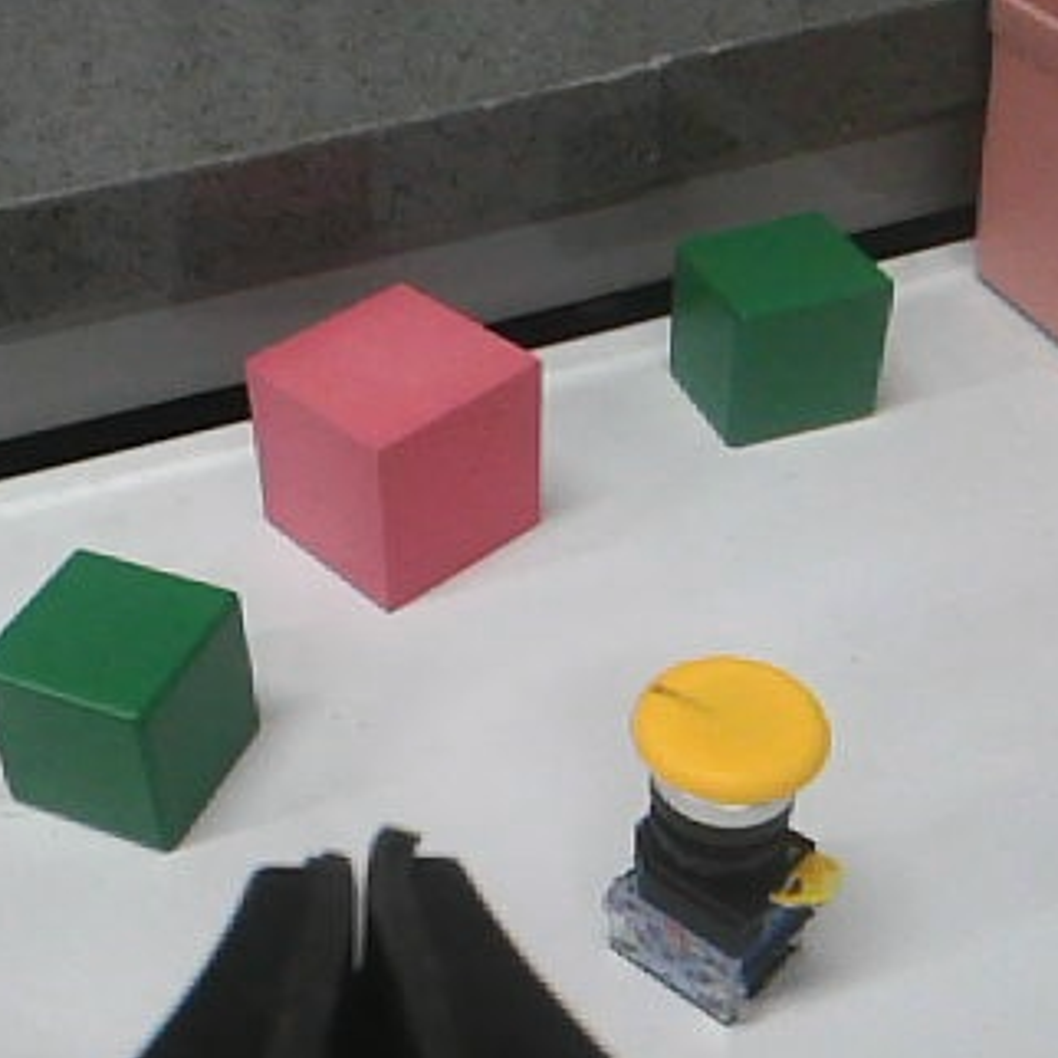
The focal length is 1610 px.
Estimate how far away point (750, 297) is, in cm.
47.6
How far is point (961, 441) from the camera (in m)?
0.496
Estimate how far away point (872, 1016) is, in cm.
35.3
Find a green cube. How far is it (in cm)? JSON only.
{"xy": [113, 685], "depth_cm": 37.6}
